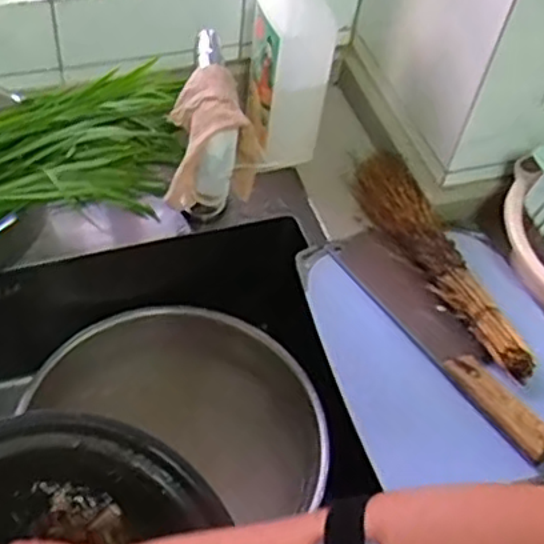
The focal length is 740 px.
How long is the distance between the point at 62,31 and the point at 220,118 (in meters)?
0.351

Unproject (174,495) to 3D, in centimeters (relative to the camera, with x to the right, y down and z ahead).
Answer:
(-6.9, 15.5, 52.2)

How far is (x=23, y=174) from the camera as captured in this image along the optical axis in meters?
0.687

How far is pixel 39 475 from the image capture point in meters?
0.550

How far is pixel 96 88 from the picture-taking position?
705mm

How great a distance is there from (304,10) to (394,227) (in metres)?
0.244

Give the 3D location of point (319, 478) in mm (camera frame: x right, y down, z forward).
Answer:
(48, 210, 773)

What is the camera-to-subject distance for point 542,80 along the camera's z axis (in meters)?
0.754

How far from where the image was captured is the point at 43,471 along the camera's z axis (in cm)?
55.0

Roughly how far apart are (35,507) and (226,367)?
37.4 cm

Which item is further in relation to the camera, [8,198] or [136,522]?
[8,198]

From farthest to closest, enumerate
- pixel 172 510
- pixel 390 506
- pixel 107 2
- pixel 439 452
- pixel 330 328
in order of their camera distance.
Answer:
pixel 107 2 > pixel 330 328 > pixel 439 452 > pixel 172 510 > pixel 390 506

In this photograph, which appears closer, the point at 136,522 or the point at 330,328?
the point at 136,522

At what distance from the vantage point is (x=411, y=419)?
667 millimetres

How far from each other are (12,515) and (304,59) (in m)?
0.512

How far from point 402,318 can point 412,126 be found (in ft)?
0.774

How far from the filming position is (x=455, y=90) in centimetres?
76.5

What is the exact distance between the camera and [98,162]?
2.173 feet

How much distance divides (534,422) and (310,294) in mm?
239

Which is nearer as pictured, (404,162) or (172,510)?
(172,510)

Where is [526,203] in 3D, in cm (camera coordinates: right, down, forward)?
(25.6, -7.0, 76.9)

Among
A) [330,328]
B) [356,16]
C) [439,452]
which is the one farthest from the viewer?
[356,16]

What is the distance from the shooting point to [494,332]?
686 millimetres
